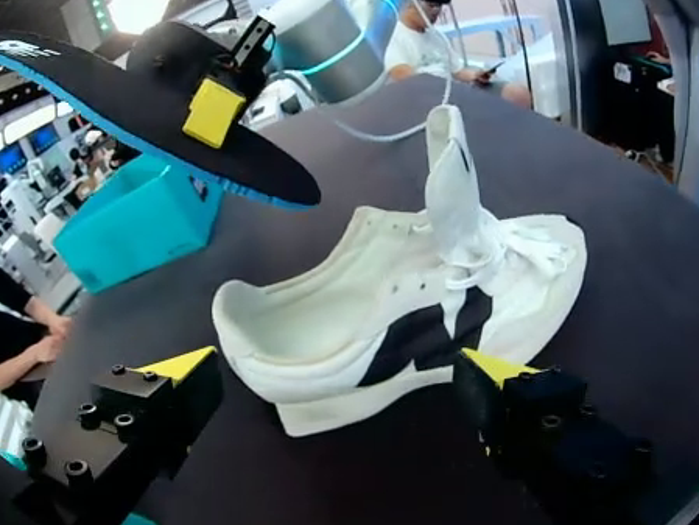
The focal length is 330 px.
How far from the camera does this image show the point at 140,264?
486 mm

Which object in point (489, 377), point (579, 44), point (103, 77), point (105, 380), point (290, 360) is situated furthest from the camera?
point (579, 44)

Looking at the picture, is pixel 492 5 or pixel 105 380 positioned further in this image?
pixel 492 5

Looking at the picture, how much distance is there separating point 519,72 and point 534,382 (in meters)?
2.117

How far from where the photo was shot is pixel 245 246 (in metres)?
0.458

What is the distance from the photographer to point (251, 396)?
26.7 cm

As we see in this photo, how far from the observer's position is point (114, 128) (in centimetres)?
9.9

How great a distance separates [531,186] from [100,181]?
101.99 inches

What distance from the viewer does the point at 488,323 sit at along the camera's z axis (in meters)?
0.196

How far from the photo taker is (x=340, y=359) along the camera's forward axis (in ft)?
0.586

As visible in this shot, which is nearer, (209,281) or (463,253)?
(463,253)

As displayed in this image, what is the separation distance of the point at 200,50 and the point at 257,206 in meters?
0.364

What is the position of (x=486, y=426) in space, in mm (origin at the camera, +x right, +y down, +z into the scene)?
(41, 49, 84)

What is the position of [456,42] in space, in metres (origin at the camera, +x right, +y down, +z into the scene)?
(0.650, -1.269, 1.548)

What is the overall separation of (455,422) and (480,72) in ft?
4.807

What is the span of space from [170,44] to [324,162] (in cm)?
42.9

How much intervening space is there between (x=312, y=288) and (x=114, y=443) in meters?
0.184

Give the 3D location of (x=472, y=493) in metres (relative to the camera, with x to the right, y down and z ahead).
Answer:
(0.078, 0.148, 0.161)

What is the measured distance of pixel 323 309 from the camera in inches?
9.00

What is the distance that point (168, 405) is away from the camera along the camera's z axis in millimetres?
69

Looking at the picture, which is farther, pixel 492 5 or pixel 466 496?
pixel 492 5

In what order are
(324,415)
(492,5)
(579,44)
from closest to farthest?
1. (324,415)
2. (579,44)
3. (492,5)

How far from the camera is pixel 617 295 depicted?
0.218 metres
